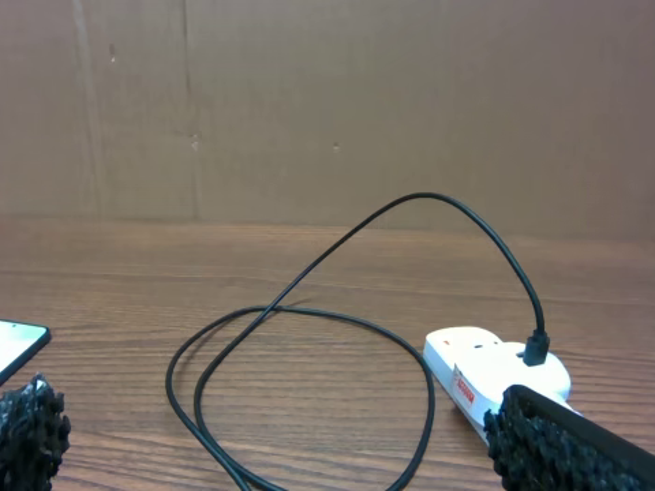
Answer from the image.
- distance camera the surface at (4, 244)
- Approximately 54.2cm.
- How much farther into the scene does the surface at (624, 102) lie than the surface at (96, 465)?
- Approximately 29.6cm.
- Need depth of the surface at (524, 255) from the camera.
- Approximately 58.5cm.
